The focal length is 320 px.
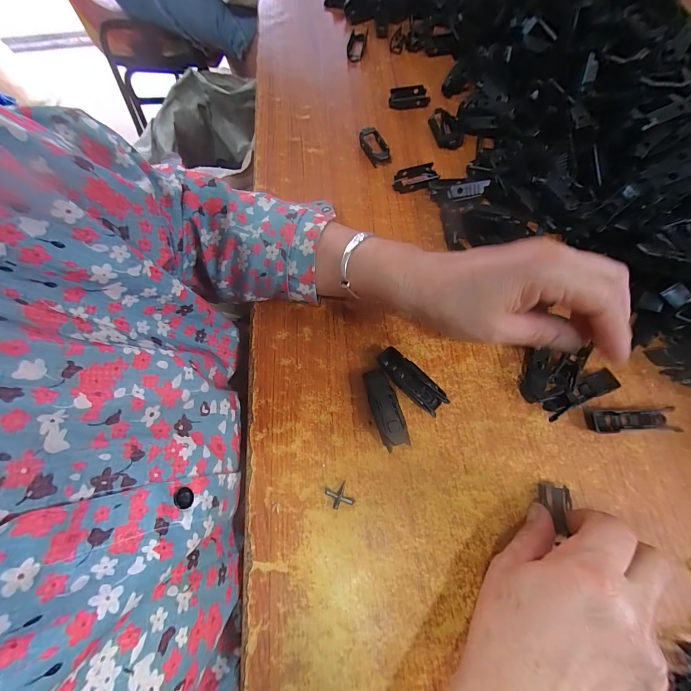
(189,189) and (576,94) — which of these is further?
(576,94)

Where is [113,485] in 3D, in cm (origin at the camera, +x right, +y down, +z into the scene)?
(-12.4, 7.5, 17.1)

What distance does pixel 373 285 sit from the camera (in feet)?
0.779

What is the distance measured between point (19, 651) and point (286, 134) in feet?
1.497

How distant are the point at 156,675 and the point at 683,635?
0.331 m

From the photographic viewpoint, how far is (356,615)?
225 mm

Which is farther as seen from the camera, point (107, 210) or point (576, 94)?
point (576, 94)

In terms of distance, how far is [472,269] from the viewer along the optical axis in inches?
8.07

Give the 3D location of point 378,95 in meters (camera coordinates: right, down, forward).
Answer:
(0.041, -0.313, 0.402)

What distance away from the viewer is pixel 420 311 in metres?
0.225

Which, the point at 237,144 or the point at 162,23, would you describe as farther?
the point at 162,23

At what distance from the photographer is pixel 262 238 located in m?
0.254

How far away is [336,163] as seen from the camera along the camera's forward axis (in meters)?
0.371

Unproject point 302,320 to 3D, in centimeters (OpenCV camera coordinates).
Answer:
(-4.1, -2.4, 30.6)

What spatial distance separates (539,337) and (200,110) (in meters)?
0.726

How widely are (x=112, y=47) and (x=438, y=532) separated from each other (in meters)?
1.401

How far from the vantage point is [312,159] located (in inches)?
14.84

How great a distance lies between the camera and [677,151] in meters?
0.296

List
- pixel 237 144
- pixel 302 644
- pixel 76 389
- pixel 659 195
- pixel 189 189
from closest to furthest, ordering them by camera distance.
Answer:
pixel 76 389 < pixel 302 644 < pixel 189 189 < pixel 659 195 < pixel 237 144

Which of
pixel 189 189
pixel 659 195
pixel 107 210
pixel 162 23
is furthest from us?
pixel 162 23

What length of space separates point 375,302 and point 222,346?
0.484ft

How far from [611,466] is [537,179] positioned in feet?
0.898

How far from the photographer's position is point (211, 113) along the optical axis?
2.067 ft
